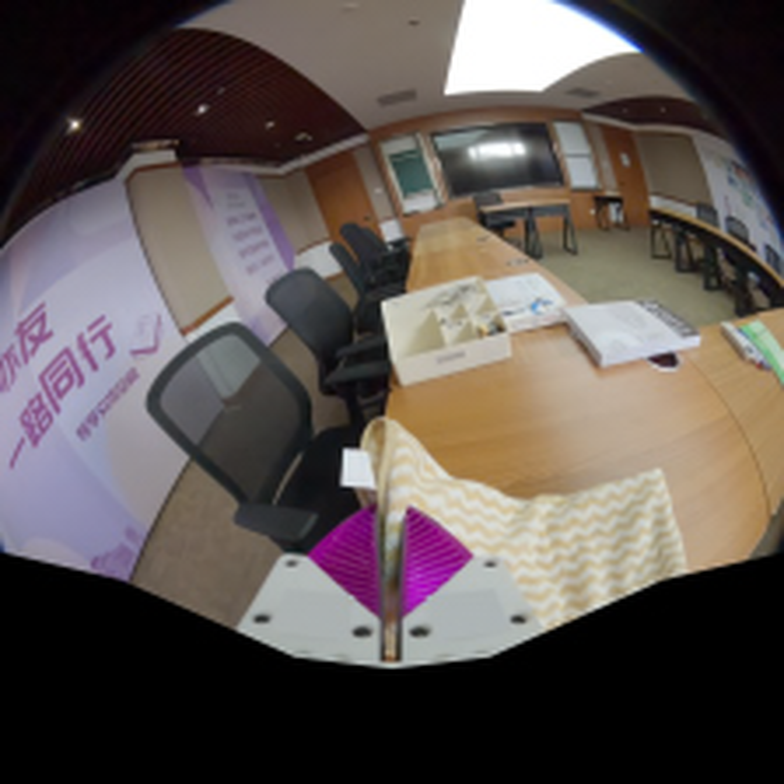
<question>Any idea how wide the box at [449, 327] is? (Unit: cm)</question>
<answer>21.9</answer>
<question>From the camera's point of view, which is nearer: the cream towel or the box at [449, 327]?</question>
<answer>cream towel</answer>
